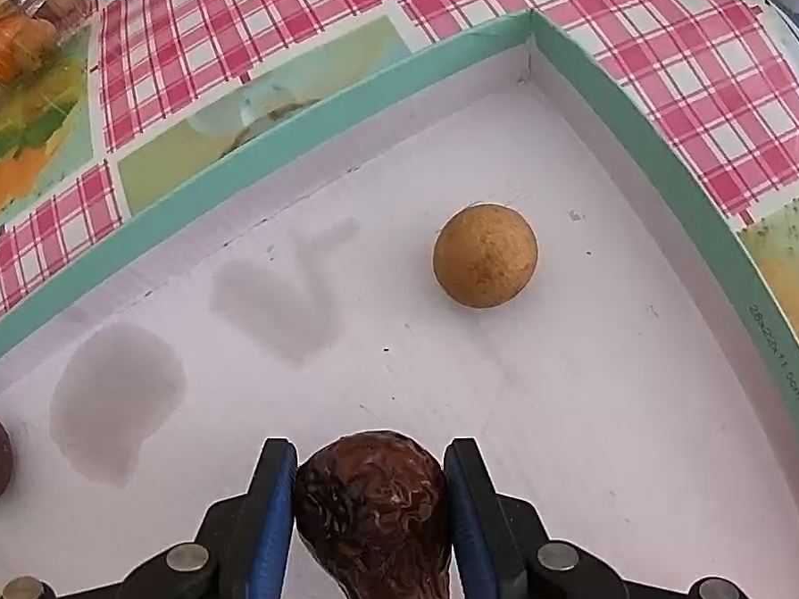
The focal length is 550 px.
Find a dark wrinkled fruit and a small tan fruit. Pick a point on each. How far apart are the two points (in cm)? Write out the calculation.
Dark wrinkled fruit: pixel (369, 501), depth: about 10.0 cm
Small tan fruit: pixel (483, 259), depth: about 12.6 cm
Offset across the image: about 5.5 cm
Depth offset = 12.6 - 10.0 = 2.6 cm
Straight-line distance = sqrt(offset across the image^2 + depth offset^2) = sqrt(5.5^2 + 2.6^2) = 6.1 cm
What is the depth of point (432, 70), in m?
0.141
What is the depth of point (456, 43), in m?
0.134
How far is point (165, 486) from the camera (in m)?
0.151
